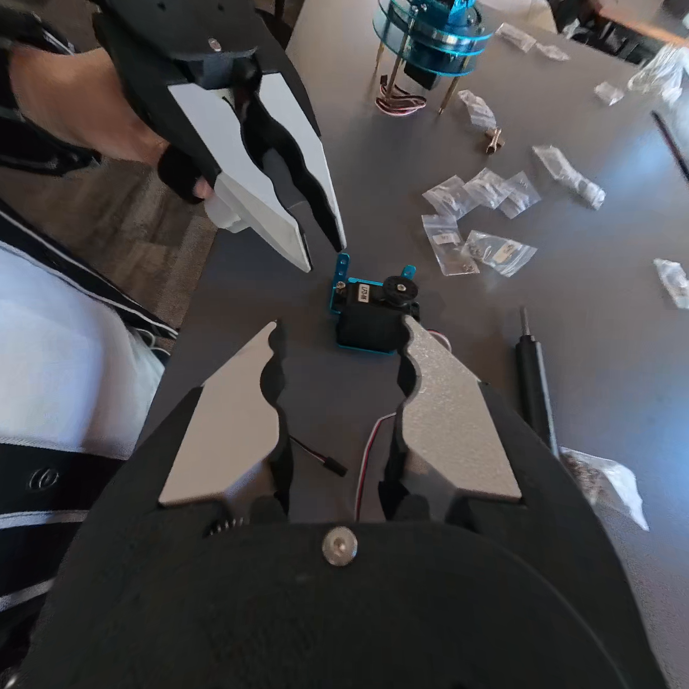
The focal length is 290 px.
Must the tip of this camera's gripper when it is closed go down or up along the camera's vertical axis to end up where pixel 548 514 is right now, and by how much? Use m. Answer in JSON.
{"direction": "down", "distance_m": 0.047}

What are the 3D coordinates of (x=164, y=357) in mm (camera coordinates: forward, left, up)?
(308, 192, -14)

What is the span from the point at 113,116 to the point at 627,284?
455 millimetres

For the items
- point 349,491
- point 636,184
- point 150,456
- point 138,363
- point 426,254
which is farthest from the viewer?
point 636,184

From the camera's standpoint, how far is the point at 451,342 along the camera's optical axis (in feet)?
0.753

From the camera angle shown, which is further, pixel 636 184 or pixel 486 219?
pixel 636 184

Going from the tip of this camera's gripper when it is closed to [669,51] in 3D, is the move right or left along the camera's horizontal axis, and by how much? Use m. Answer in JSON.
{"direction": "right", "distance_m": 0.524}

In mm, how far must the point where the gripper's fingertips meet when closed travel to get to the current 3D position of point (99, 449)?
168

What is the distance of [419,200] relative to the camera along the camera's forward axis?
28.3 cm

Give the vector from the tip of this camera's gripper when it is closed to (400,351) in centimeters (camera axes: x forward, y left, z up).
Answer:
(-1.5, -2.8, -1.7)

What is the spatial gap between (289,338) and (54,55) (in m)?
0.213

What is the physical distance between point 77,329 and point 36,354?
29 millimetres

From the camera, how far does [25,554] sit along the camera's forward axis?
13.7 cm

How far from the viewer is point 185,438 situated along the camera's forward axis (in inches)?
2.92

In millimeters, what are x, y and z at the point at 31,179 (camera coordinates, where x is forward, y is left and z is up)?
(1347, 1459, 768)

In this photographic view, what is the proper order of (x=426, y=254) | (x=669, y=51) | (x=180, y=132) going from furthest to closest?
(x=669, y=51) → (x=426, y=254) → (x=180, y=132)

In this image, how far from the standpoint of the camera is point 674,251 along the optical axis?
0.347 meters

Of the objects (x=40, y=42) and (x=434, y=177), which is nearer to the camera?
(x=40, y=42)

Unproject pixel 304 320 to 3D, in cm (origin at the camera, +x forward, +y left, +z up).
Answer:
(20.9, 2.9, 1.7)

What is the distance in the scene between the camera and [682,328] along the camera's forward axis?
0.296 metres

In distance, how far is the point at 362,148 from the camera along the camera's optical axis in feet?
0.964

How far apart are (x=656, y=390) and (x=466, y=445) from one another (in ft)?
1.011

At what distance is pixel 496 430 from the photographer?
0.076 metres

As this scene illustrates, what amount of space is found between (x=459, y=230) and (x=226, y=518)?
297 mm

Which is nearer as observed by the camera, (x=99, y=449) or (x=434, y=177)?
(x=99, y=449)

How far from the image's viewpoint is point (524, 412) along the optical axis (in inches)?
8.61

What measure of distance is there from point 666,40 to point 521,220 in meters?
2.883
